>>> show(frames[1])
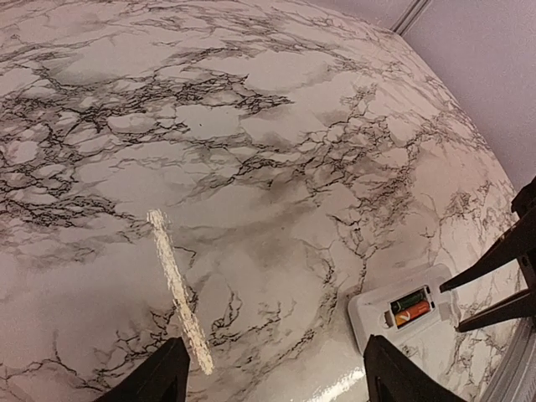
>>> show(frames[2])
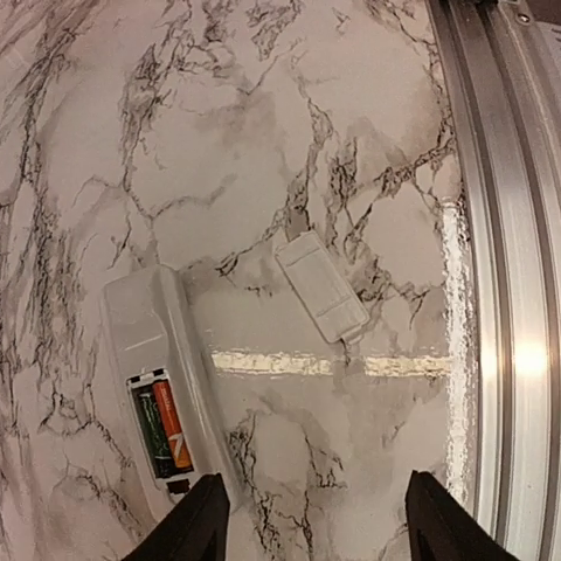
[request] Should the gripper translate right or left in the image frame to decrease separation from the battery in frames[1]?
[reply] Right.
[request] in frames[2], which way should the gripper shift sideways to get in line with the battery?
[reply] Left.
